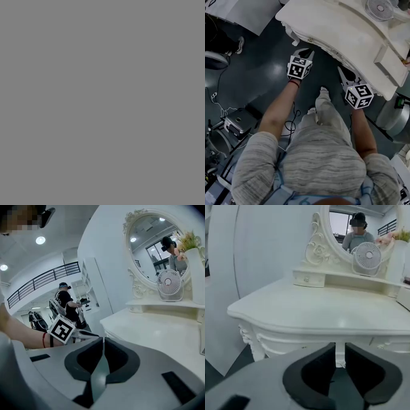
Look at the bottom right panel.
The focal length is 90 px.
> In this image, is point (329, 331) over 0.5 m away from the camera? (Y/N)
N.
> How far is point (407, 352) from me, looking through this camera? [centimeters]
Around 20.4 cm.
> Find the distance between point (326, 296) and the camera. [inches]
Around 15.4 in.
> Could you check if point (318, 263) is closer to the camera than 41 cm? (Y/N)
N.
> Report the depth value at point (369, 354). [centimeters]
Maybe 6.3 cm.
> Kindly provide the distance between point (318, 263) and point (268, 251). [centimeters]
Estimated: 38.3 cm.
